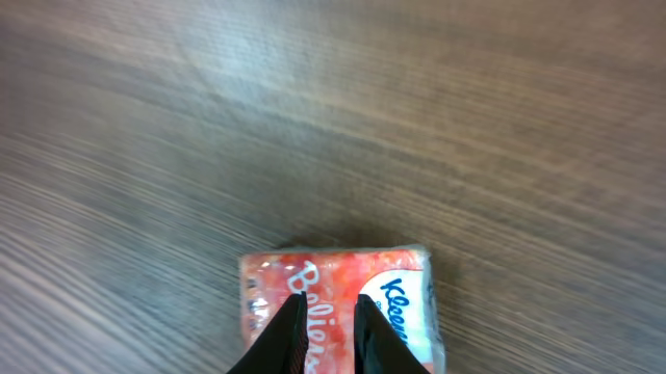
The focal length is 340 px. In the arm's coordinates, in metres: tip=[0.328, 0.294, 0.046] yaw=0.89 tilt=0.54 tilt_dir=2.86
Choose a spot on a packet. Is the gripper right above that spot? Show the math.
Packet: pixel (385, 273)
Where the gripper would land: (345, 289)
Offset right in the image ≈ 0.014 m
Offset up in the image ≈ 0.006 m
Image right, in the arm's axes = (cos(yaw), sin(yaw)) = (cos(0.89), sin(0.89)) = (0.629, 0.777)
Image up, in the arm's axes = (-sin(yaw), cos(yaw)) = (-0.777, 0.629)
Move = offset right × image right + offset up × image up = 0.014 × (0.629, 0.777) + 0.006 × (-0.777, 0.629) = (0.004, 0.015) m
New position = tip + move = (0.328, 0.294) + (0.004, 0.015) = (0.332, 0.309) m
Distance to move = √(0.004² + 0.015²) = 0.016 m
Lined up (within 0.02 m)? 0.016 < 0.02, so yes
